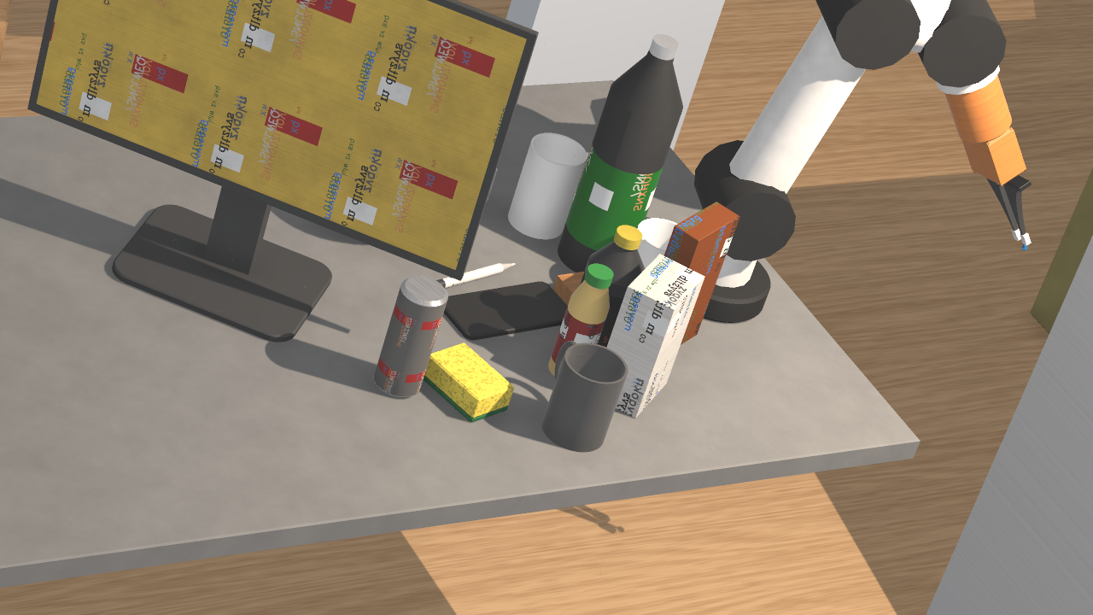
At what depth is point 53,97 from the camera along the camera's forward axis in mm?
3642

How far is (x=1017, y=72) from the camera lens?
6.132 meters

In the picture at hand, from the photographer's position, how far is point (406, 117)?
3528 mm

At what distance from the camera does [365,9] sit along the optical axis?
347.6 centimetres

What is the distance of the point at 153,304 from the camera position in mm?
3624

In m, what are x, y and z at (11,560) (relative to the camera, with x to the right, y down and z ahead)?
(-0.525, 0.248, 3.221)

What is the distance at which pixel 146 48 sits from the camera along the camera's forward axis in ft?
11.733

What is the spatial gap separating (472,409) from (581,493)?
0.495ft

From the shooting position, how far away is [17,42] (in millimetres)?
5297

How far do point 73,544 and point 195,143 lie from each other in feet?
1.817

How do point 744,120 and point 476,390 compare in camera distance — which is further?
point 744,120

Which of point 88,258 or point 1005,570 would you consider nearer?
point 88,258

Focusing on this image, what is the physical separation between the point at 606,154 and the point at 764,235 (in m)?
0.209

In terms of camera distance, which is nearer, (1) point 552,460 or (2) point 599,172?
(1) point 552,460

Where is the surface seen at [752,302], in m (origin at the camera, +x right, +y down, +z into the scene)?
(0.244, -0.006, 3.892)

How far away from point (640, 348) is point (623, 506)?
1.107m

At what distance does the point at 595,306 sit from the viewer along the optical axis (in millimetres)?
3659
